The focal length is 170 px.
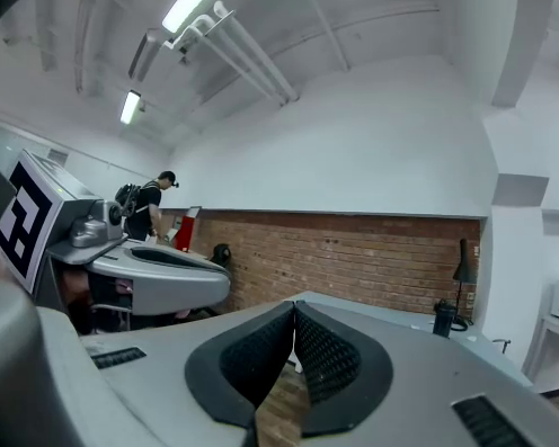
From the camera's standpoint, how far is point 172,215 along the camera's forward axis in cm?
327.9

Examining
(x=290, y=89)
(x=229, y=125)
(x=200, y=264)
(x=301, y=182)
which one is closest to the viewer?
(x=200, y=264)

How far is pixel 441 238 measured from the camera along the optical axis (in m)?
0.866

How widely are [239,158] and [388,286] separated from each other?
2.141 metres

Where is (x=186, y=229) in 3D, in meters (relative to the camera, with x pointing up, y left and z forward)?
(-0.085, 1.286, 2.236)

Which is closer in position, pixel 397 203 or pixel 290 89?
pixel 397 203

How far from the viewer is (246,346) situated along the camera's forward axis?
7.3 centimetres

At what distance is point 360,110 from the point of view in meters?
1.245

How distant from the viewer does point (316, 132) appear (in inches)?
58.43

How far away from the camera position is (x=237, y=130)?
2.341 meters

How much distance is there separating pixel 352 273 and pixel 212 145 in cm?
285.6

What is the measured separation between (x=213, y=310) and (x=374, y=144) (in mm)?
2568

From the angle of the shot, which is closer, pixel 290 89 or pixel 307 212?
pixel 307 212

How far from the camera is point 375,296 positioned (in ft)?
3.500

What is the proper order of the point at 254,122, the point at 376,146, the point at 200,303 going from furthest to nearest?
1. the point at 254,122
2. the point at 376,146
3. the point at 200,303

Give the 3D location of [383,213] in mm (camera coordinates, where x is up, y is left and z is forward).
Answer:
(65, -710, 1033)

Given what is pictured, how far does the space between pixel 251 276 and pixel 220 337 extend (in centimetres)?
181.6

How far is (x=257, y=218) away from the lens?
190.0cm

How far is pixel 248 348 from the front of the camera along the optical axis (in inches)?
2.92

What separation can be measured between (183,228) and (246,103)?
2.103 meters

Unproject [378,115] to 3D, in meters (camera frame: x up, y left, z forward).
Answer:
(0.920, -0.820, 1.141)

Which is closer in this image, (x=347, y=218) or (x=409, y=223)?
(x=409, y=223)

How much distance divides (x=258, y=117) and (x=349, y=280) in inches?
88.86
